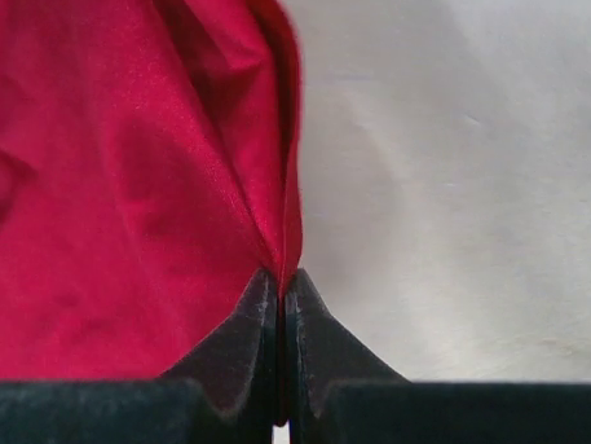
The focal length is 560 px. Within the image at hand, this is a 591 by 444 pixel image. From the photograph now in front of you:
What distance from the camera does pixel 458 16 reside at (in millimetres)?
235

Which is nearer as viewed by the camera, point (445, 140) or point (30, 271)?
point (445, 140)

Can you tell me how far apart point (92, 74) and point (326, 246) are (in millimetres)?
132

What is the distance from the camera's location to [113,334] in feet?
0.88

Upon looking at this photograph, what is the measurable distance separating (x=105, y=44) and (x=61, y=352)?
149 mm

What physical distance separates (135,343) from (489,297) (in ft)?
0.54

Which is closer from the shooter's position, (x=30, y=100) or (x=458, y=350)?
(x=458, y=350)

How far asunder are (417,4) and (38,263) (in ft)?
0.70

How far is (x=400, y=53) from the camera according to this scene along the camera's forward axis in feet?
0.79

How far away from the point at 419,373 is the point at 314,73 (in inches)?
5.50

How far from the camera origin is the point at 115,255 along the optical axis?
0.870 ft

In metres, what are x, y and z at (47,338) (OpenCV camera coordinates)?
(-0.124, 0.058, 0.276)

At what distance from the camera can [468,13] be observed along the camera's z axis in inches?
9.22

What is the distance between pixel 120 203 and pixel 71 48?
0.252ft

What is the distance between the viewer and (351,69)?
24.5 cm

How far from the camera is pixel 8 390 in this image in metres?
0.03

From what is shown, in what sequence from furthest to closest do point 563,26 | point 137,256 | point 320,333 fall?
point 137,256 > point 563,26 > point 320,333

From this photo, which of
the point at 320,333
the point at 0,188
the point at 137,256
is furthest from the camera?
the point at 0,188

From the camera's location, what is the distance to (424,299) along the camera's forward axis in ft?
0.80

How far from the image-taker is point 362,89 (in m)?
0.24

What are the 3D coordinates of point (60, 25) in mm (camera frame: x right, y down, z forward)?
(-110, -92, 260)

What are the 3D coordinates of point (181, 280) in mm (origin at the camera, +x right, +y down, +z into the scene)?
(-51, 26, 249)

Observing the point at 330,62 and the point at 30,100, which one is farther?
the point at 30,100
